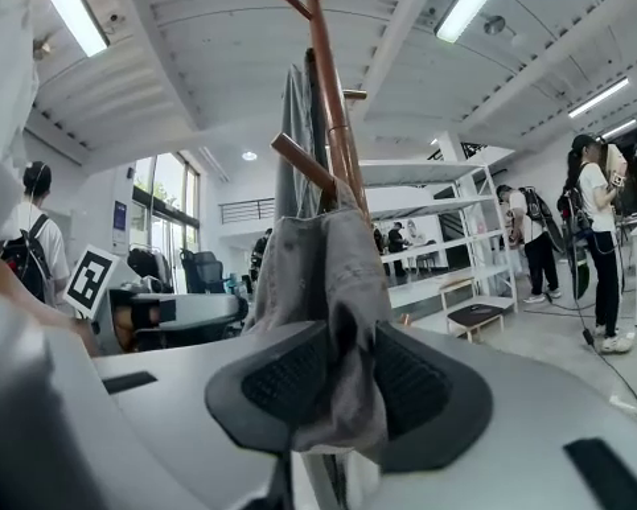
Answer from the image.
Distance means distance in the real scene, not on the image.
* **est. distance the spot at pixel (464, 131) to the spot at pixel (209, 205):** 7.9m
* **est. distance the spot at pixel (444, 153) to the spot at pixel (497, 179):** 3.3m
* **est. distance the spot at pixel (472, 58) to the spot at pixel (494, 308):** 2.7m
